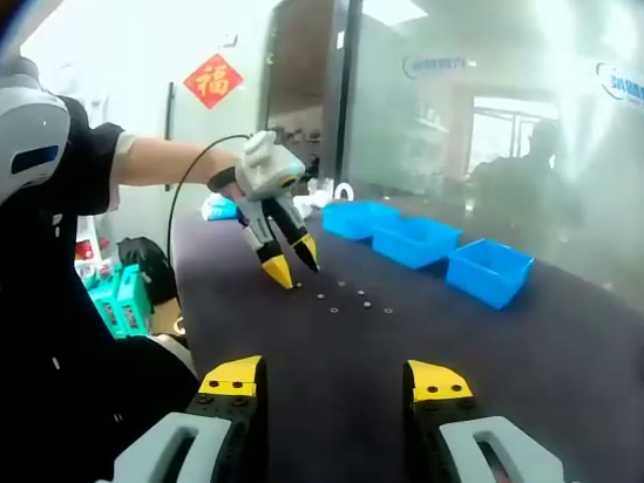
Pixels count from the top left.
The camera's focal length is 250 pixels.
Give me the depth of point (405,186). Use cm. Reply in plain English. Measured from the camera, point (405,186) is 79.6 cm away.
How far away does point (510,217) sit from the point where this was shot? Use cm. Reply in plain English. Point (510,217) appears at a camera distance of 51.2 cm.
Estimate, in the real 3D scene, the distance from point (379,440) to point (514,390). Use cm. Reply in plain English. Between point (379,440) and point (514,390), the distance is 14.1 cm.
